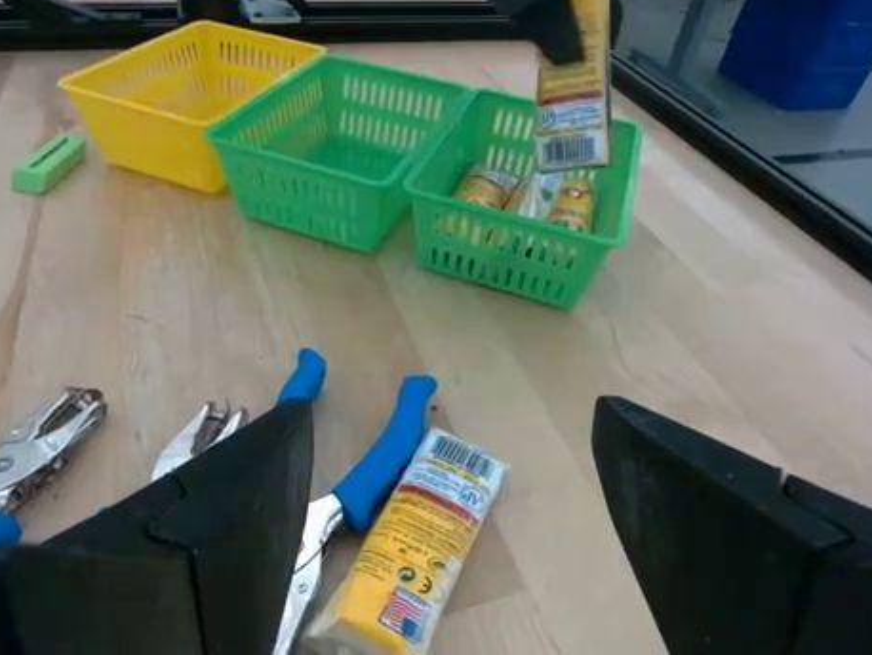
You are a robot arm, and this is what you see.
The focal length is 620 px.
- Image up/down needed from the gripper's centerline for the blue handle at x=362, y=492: Down
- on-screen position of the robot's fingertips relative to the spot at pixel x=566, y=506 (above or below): Above
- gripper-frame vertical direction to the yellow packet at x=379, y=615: Down
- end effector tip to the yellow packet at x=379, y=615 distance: 10.9cm
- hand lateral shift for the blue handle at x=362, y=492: 2.2cm left
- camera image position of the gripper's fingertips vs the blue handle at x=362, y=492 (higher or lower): Higher
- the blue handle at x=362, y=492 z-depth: 22.5cm
